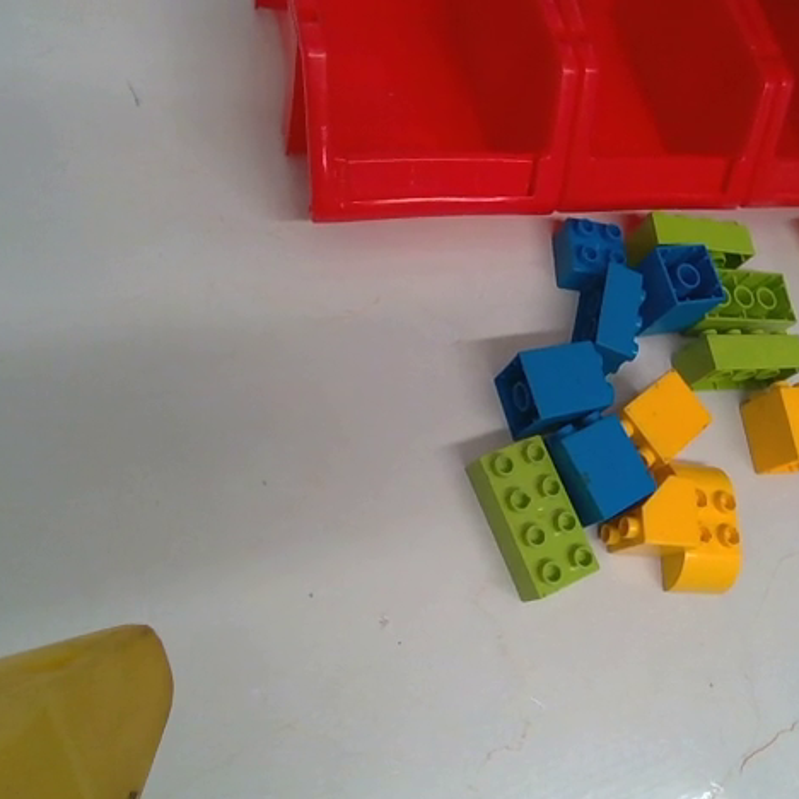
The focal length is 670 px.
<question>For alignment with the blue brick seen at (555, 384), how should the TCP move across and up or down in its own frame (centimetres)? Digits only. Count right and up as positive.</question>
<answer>[2.5, -4.5]</answer>
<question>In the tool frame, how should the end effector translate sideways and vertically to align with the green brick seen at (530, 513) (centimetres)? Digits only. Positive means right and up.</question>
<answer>[1.4, -8.8]</answer>
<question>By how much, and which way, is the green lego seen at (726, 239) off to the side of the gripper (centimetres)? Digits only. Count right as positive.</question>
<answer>12.3</answer>
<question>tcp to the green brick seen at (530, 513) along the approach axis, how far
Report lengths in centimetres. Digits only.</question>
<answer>16.5</answer>
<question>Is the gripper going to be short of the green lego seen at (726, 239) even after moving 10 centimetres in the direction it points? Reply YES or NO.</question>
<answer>YES</answer>
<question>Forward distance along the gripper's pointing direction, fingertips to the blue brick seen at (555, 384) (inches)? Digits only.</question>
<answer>7.8</answer>
